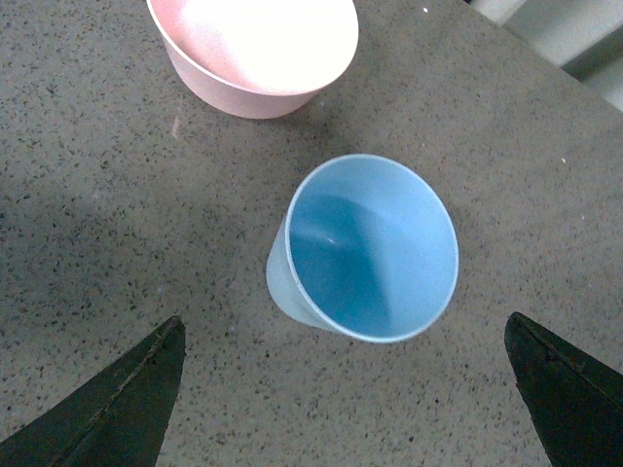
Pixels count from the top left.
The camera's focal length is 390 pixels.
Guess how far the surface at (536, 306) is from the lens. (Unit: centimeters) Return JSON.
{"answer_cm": 27.6}

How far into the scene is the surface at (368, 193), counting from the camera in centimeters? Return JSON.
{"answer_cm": 18.0}

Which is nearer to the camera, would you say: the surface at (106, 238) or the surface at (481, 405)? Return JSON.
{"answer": "surface at (106, 238)"}

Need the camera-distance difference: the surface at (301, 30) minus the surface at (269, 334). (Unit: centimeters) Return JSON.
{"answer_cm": 4.9}

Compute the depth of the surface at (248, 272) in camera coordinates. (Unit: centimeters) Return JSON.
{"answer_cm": 21.3}

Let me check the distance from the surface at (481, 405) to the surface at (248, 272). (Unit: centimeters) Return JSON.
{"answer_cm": 16.6}

